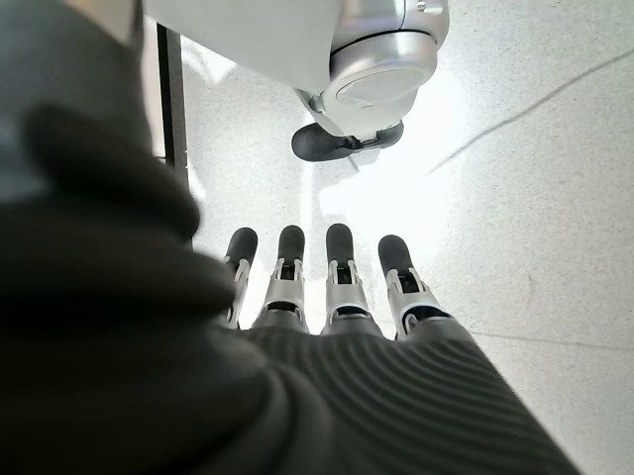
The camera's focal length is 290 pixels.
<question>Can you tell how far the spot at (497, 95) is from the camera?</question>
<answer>Around 17.3 inches</answer>
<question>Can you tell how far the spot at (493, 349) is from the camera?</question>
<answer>Around 20.8 inches</answer>
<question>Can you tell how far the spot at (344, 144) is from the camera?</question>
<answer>Around 18.8 inches</answer>
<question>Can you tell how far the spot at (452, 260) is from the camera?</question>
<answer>Around 20.0 inches</answer>
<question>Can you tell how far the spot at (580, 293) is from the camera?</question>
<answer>Around 18.6 inches</answer>
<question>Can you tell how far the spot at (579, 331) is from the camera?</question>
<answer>Around 19.1 inches</answer>
